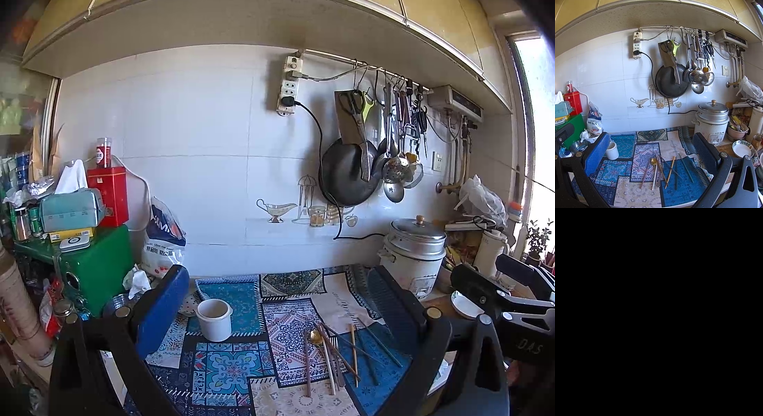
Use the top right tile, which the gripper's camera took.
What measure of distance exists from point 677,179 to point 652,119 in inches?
18.42

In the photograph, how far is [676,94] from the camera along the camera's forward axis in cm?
64.7

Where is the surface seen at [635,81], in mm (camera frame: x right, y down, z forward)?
(-162, -155, 659)

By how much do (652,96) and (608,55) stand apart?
17.60 inches

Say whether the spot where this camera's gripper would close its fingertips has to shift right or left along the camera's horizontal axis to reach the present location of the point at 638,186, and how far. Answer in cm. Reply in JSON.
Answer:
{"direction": "left", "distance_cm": 7.9}

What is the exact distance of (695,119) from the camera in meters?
0.646

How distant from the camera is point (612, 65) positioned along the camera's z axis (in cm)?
61.0

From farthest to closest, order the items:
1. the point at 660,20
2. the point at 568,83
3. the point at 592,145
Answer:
the point at 568,83
the point at 660,20
the point at 592,145

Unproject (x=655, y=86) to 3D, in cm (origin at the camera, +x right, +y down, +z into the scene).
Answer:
(-2.6, -11.8, 65.5)

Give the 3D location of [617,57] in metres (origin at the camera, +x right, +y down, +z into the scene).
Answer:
(-0.283, -0.329, 0.601)

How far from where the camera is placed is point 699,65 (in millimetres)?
591

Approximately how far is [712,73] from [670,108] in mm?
405

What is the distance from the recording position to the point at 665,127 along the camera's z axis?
76.8 cm

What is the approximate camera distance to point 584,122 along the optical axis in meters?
0.680

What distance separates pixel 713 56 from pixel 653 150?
799mm

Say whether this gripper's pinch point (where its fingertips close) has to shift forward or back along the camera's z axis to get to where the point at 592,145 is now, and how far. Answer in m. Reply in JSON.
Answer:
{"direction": "back", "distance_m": 0.053}

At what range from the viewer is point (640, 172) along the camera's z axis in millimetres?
430

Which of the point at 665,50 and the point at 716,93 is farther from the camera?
the point at 716,93

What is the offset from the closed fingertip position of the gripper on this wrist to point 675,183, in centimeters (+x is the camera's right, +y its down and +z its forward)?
(10.1, 33.9, 22.7)

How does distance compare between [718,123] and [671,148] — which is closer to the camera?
[718,123]

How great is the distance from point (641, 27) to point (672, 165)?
2.837 ft

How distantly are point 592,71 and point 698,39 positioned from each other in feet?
2.603

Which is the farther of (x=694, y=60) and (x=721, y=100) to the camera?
(x=721, y=100)

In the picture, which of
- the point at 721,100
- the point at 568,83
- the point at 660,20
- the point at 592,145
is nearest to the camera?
the point at 592,145

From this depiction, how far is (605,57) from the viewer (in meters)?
0.588

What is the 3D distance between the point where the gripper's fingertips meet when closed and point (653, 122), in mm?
632

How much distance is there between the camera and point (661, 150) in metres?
0.606
